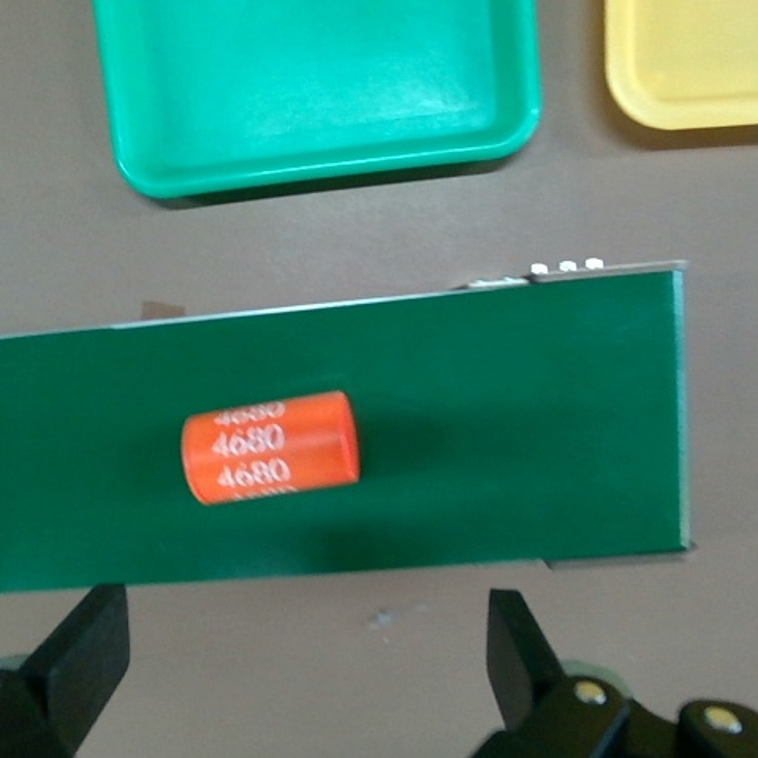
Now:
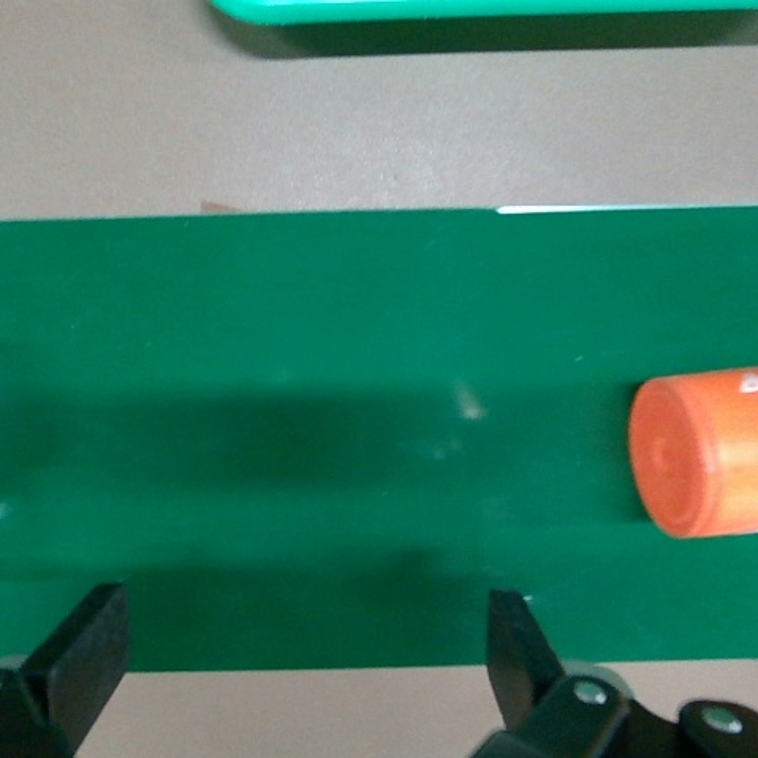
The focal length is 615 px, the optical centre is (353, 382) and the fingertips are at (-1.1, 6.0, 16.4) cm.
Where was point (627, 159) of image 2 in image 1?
[407, 252]
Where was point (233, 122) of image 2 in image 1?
[157, 249]
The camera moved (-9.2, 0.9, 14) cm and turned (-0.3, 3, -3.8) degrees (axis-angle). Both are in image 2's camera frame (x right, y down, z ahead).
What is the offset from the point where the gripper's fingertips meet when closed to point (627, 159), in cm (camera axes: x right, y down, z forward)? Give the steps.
In image 1: (407, 252)
Lens distortion: small
Without the rotation = (407, 252) rotated by (0.3, -3, 3.8) degrees = (383, 252)
Shift in x = 383 − 627 = -244 px
Pixels from centre = 383 − 353 = 30 px
Depth = (focal length × move right − pixels from centre × move ahead) ÷ shift = (615 × (-9.2) − 30 × 14) ÷ (-244) = (-5658 − 420) ÷ (-244) = -6078 ÷ (-244) = 24.9 cm
Right of the camera ≈ 11.2 cm
Down from the camera ≈ -9.2 cm
Offset = (right, down, depth) − fingertips = (11.2, -9.2, 24.9) − (-1.1, 6.0, 16.4) = (12.3, -15.2, 8.5) cm
Between the fingers? no
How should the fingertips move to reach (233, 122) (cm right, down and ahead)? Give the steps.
In image 1: (157, 249)
Lens distortion: small
Without the rotation = (157, 249) rotated by (0.3, -3, 3.8) degrees = (130, 229)
Shift in y = 229 − 122 = 107 px
Pixels from centre = 229 − 382 = -153 px
Depth = (focal length × move down − pixels from centre × move ahead) ÷ shift = (615 × 0.9 − (-153) × 14) ÷ 107 = (553.5 − (-2142)) ÷ 107 = 2695.5 ÷ 107 = 25.2 cm
Right of the camera = (x − centre x) × depth ÷ focal length = (233 − 353) × 25.2 ÷ 615 = -4.9 cm
Down from the camera = (y − centre y) × depth ÷ focal length = (122 − 382) × 25.2 ÷ 615 = -10.7 cm
Offset = (right, down, depth) − fingertips = (-4.9, -10.7, 25.2) − (-1.1, 6.0, 16.4) = (-3.8, -16.7, 8.8) cm
Between the fingers? no
